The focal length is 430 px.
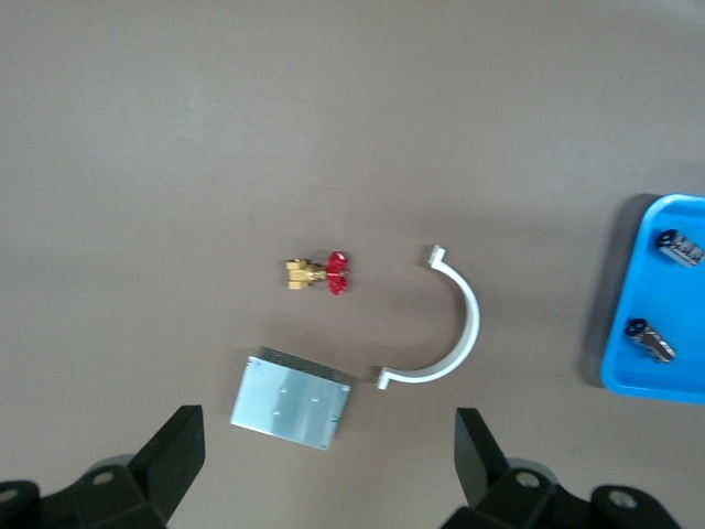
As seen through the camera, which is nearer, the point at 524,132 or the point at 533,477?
the point at 533,477

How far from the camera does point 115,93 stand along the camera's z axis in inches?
19.36

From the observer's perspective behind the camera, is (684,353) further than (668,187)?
Yes

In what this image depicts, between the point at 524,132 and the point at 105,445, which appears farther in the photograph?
the point at 105,445

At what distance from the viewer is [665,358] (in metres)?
0.547

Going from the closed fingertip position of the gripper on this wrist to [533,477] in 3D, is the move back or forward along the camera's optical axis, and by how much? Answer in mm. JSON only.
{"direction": "back", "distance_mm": 61}

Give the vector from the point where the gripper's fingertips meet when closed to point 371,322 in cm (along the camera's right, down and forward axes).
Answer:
(3.1, 0.7, 39.5)

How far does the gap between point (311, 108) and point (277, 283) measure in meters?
0.217

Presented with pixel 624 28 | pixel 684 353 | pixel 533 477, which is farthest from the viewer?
pixel 684 353

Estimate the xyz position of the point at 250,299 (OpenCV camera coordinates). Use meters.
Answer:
(-0.135, 0.038, 0.549)

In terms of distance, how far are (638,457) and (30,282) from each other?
34.05 inches

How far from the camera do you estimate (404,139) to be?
51.1 cm

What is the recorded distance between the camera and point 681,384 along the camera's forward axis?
577 millimetres

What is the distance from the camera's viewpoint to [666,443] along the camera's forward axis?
0.610 m

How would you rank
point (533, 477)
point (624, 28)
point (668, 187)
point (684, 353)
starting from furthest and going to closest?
point (684, 353) → point (668, 187) → point (624, 28) → point (533, 477)

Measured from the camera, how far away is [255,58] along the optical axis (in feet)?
1.600

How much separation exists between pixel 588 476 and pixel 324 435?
39.6 centimetres

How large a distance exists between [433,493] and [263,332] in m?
0.341

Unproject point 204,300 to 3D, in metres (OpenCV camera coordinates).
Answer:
(-0.195, 0.040, 0.548)

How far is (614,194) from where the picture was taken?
53.2 centimetres

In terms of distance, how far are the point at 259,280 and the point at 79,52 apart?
0.330 metres

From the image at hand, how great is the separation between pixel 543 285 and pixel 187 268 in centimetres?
45.8

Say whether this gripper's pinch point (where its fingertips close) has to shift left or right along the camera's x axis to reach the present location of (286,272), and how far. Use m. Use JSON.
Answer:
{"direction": "left", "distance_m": 0.077}

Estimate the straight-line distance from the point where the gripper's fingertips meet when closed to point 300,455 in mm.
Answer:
482

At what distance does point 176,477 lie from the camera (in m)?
0.129

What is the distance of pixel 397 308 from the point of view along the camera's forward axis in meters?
0.556

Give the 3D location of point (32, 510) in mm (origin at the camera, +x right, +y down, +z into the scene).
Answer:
(-74, 55, 97)
